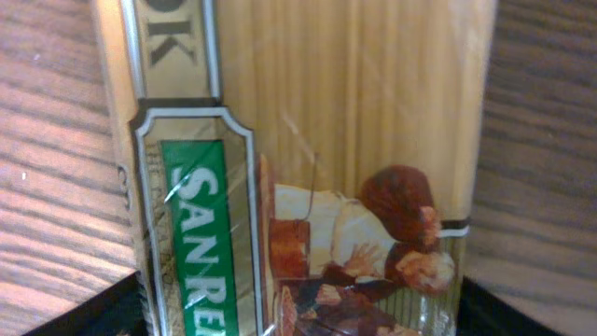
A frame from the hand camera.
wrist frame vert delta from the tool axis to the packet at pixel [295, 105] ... up by 5.8 cm
